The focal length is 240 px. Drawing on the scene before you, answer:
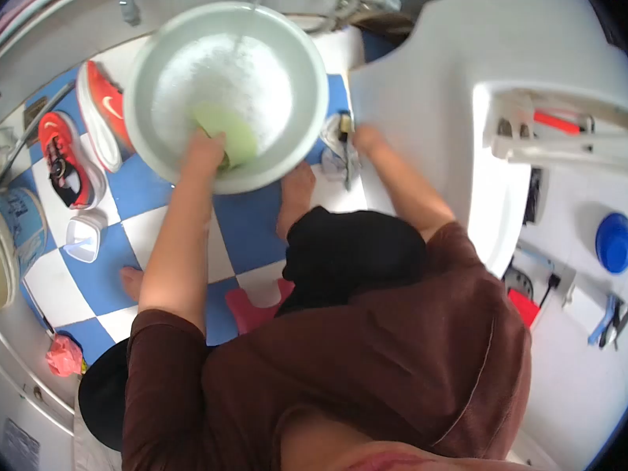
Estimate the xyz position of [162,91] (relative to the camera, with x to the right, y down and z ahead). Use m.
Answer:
(-0.306, -0.298, 0.361)

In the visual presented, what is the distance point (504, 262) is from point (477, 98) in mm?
534

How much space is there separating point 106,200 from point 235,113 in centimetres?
37.9

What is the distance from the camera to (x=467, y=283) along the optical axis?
19.2 cm

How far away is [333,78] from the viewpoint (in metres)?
0.566

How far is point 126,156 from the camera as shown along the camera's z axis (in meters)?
0.375

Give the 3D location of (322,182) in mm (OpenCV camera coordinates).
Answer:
(23, -143, 652)

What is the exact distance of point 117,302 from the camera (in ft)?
1.731

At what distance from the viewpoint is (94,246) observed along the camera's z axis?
370 millimetres

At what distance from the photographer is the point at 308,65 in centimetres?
40.6

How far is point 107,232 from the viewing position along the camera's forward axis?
445mm

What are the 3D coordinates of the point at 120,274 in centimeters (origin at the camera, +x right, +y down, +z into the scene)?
(-52.7, 11.1, 50.0)

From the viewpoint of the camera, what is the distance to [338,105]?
1.992ft

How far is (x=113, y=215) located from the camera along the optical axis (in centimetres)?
44.3

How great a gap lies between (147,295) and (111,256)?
1.272 ft
